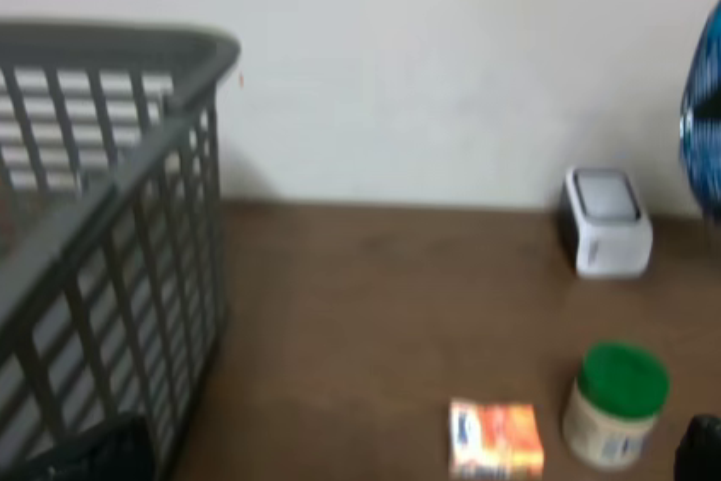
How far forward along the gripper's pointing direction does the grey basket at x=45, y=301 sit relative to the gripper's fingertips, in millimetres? 101mm
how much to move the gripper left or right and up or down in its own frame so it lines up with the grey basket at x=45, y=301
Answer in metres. left: 0.134m; down: 0.034m
